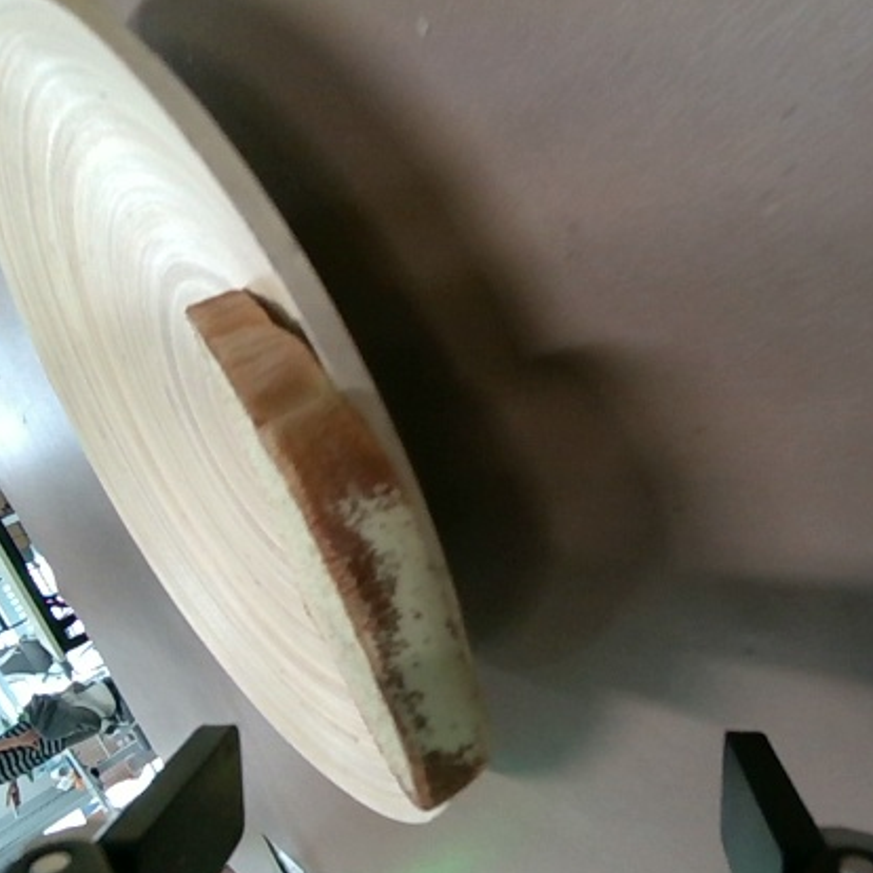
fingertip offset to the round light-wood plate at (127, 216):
0.133 metres to the left, 0.127 metres up, 0.136 metres forward
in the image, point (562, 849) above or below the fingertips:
below
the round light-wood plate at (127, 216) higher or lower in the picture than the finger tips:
higher
